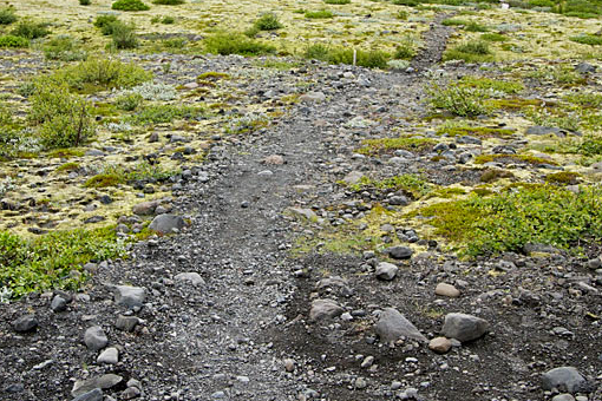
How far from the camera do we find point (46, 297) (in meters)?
5.70

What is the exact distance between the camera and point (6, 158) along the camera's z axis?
31.7 ft

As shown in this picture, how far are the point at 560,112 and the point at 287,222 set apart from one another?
27.8 ft

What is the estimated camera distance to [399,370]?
503 cm

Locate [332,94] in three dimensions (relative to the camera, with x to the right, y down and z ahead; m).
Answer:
(0.82, -2.81, 14.72)

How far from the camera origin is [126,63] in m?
17.8

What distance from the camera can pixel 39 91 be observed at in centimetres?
1304

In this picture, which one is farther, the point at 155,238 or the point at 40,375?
the point at 155,238

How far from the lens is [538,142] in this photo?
1098 cm

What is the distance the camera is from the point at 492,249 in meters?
6.84

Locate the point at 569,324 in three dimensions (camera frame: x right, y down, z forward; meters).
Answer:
(2.50, 1.15, 5.46)

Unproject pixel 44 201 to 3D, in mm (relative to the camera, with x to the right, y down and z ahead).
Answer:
(-3803, 11, 8030)

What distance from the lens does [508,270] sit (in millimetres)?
6392

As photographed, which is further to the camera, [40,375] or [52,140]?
[52,140]

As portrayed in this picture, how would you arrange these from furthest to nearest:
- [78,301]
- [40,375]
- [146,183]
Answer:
[146,183] > [78,301] > [40,375]

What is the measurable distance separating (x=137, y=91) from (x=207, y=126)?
359 centimetres

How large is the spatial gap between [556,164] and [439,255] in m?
3.92

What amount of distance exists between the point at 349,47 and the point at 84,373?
56.7 ft

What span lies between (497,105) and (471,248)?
805 cm

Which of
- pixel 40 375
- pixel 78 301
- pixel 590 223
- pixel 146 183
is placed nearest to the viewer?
pixel 40 375

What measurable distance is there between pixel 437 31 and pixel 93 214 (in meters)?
20.1

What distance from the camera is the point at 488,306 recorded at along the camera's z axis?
5.82 meters

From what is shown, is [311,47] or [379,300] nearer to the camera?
[379,300]
